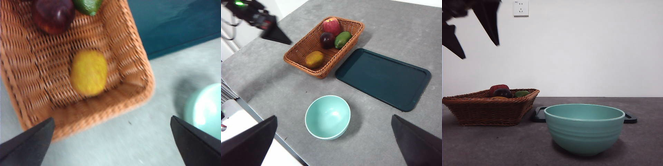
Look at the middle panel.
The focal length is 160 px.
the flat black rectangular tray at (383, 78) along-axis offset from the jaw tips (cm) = 35.6
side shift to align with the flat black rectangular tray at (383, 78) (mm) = 154 to the right
